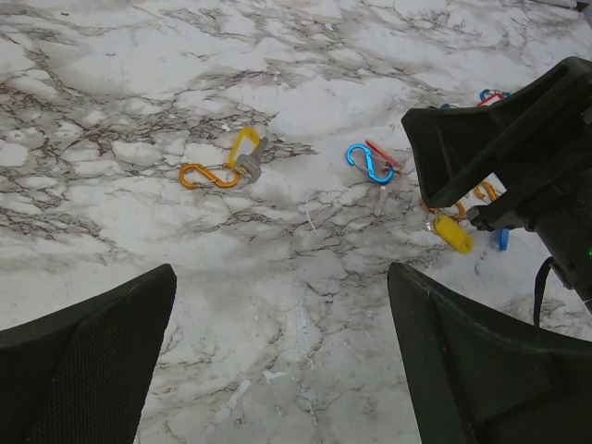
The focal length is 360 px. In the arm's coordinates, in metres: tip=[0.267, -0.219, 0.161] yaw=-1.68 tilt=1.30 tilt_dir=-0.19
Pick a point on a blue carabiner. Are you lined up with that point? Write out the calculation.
Blue carabiner: at (373, 176)
Spot straight below the gripper: (235, 326)
Offset right in the picture: about 0.129 m
Offset up in the picture: about 0.152 m
Picture right, in the arm's axes = (cos(yaw), sin(yaw)) = (cos(-1.68), sin(-1.68)) = (-0.109, -0.994)
Picture up, in the arm's axes = (-sin(yaw), cos(yaw)) = (0.994, -0.109)
Move = offset right * picture right + offset up * picture up = 0.129 * (-0.109, -0.994) + 0.152 * (0.994, -0.109) = (0.137, -0.145) m
New position = tip + move = (0.267, -0.219) + (0.137, -0.145) = (0.404, -0.364) m
Length of the move = sqrt(0.137^2 + (-0.145)^2) = 0.199 m
Lined up (within 0.02 m)? 0.199 >= 0.02, so no
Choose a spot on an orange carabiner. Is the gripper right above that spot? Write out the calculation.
Orange carabiner: at (188, 166)
Spot straight below the gripper: (235, 326)
Offset right in the picture: about -0.050 m
Offset up in the picture: about 0.130 m
Picture right, in the arm's axes = (cos(yaw), sin(yaw)) = (cos(-1.68), sin(-1.68)) = (-0.109, -0.994)
Picture up, in the arm's axes = (-sin(yaw), cos(yaw)) = (0.994, -0.109)
Move = offset right * picture right + offset up * picture up = -0.050 * (-0.109, -0.994) + 0.130 * (0.994, -0.109) = (0.135, 0.036) m
New position = tip + move = (0.267, -0.219) + (0.135, 0.036) = (0.402, -0.183) m
Length of the move = sqrt(0.135^2 + 0.036^2) = 0.140 m
Lined up (within 0.02 m)? 0.140 >= 0.02, so no
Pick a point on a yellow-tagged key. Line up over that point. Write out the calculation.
Yellow-tagged key: at (459, 240)
Spot straight below the gripper: (235, 326)
Offset right in the picture: about 0.220 m
Offset up in the picture: about 0.092 m
Picture right, in the arm's axes = (cos(yaw), sin(yaw)) = (cos(-1.68), sin(-1.68)) = (-0.109, -0.994)
Picture up, in the arm's axes = (-sin(yaw), cos(yaw)) = (0.994, -0.109)
Move = offset right * picture right + offset up * picture up = 0.220 * (-0.109, -0.994) + 0.092 * (0.994, -0.109) = (0.067, -0.229) m
New position = tip + move = (0.267, -0.219) + (0.067, -0.229) = (0.334, -0.448) m
Length of the move = sqrt(0.067^2 + (-0.229)^2) = 0.239 m
Lined up before the move (within 0.02 m)? 0.239 >= 0.02, so no
